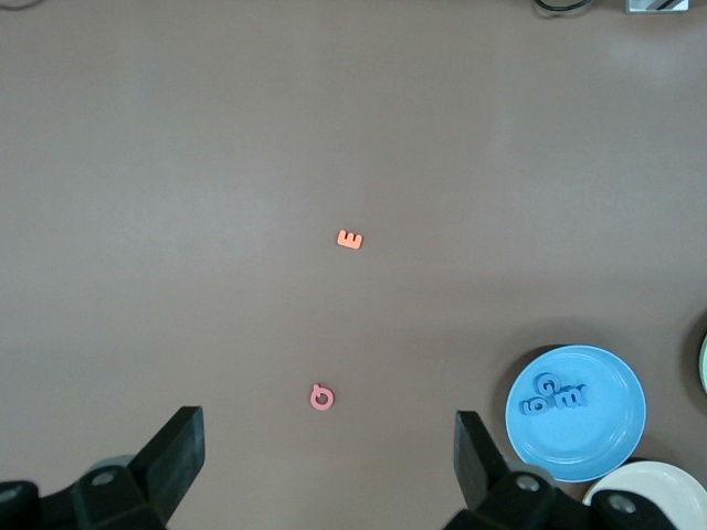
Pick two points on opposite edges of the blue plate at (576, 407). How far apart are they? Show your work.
Physical span ≈ 19.0 cm
Edges: (517, 379), (636, 445)
Span in pixels = sqrt((636 - 517)^2 + (445 - 379)^2) = 136 px
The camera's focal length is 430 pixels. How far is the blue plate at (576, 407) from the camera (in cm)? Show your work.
Depth = focal length * physical span / span in pixels = 430 * 19.0 / 136 = 60.1 cm
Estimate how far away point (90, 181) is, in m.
0.603
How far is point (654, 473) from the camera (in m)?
0.614
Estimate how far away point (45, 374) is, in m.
0.619
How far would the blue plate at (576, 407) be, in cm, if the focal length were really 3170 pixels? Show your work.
Depth = focal length * physical span / span in pixels = 3170 * 19.0 / 136 = 442.9 cm
